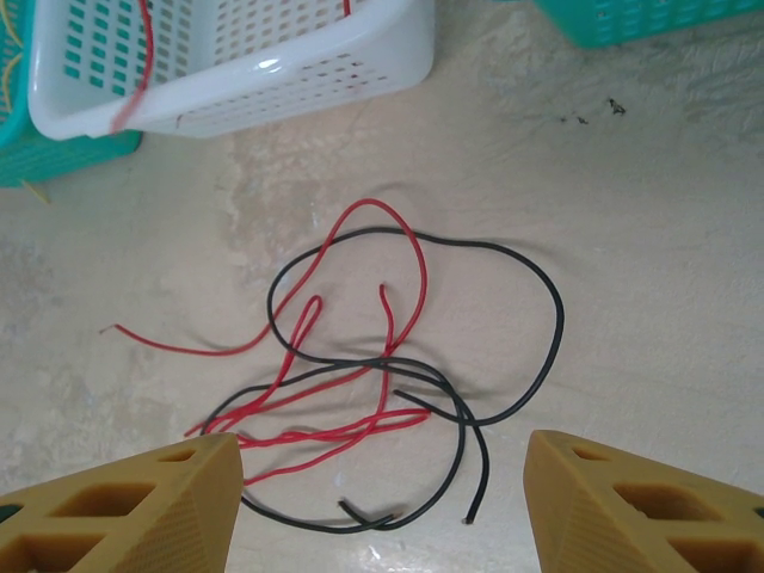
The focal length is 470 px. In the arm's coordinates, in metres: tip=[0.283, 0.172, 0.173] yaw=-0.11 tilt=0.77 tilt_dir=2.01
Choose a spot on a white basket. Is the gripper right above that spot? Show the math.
White basket: at (240, 65)
Where the gripper would land: (526, 401)
Error right in the picture ≈ -0.096 m
Error up in the picture ≈ 0.146 m
Picture right, in the arm's axes = (cos(yaw), sin(yaw)) = (cos(-0.11), sin(-0.11)) = (0.994, -0.110)
Picture up, in the arm's axes = (-sin(yaw), cos(yaw)) = (0.110, 0.994)
Move = error right × picture right + error up × picture up = -0.096 × (0.994, -0.110) + 0.146 × (0.110, 0.994) = (-0.079, 0.156) m
New position = tip + move = (0.283, 0.172) + (-0.079, 0.156) = (0.204, 0.328) m
Distance to move = √((-0.079)² + 0.156²) = 0.175 m
Lined up (within 0.02 m)? 0.175 ≥ 0.02, so no
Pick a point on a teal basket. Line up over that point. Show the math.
Teal basket: at (32, 158)
Where the gripper would land: (526, 401)
Error right in the picture ≈ -0.361 m
Error up in the picture ≈ 0.177 m
Picture right, in the arm's axes = (cos(yaw), sin(yaw)) = (cos(-0.11), sin(-0.11)) = (0.994, -0.110)
Picture up, in the arm's axes = (-sin(yaw), cos(yaw)) = (0.110, 0.994)
Move = error right × picture right + error up × picture up = -0.361 × (0.994, -0.110) + 0.177 × (0.110, 0.994) = (-0.339, 0.216) m
New position = tip + move = (0.283, 0.172) + (-0.339, 0.216) = (-0.056, 0.388) m
Distance to move = √((-0.339)² + 0.216²) = 0.402 m
Lined up before moving (within 0.02 m)? 0.402 ≥ 0.02, so no
